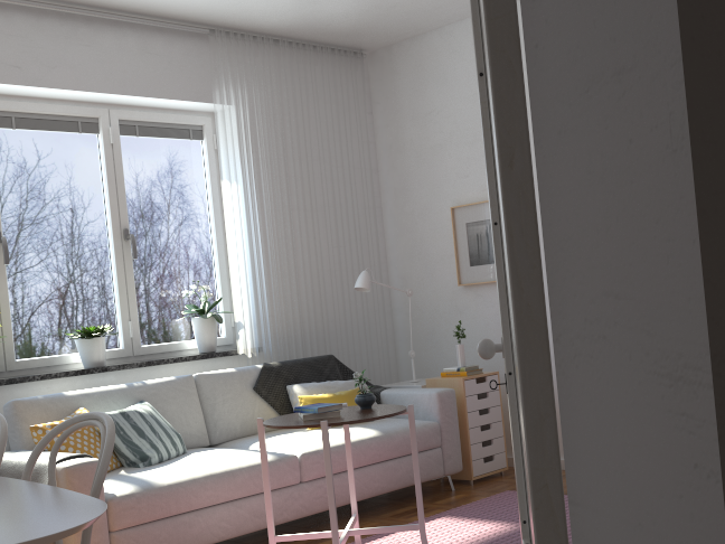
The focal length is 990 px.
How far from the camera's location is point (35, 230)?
556 cm

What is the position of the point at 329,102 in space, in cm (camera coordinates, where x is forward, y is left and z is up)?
(670, 22, 113)

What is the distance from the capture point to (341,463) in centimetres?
508

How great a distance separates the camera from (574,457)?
22.8 inches

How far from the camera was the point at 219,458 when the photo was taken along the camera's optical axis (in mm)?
4806

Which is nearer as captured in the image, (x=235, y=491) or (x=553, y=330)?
(x=553, y=330)

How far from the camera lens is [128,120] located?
601cm

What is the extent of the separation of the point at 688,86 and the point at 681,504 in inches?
8.9

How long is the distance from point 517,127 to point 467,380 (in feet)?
18.8

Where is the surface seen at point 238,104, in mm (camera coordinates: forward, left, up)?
(6179, 755, 1023)

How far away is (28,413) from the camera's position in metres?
4.81

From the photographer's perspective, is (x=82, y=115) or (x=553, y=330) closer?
(x=553, y=330)

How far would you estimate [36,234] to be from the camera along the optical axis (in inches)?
219

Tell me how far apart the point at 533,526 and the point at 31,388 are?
4963mm

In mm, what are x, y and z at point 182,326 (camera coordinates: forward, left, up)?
(6155, 1102, -336)

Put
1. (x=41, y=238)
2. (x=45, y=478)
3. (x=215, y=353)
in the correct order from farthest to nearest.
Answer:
1. (x=215, y=353)
2. (x=41, y=238)
3. (x=45, y=478)

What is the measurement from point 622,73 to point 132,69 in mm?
5545

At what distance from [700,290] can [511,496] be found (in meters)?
5.01

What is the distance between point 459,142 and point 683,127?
6.09 metres

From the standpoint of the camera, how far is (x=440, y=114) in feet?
21.8

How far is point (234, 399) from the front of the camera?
5573 millimetres

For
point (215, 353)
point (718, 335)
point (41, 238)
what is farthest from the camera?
point (215, 353)

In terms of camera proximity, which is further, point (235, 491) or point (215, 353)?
point (215, 353)
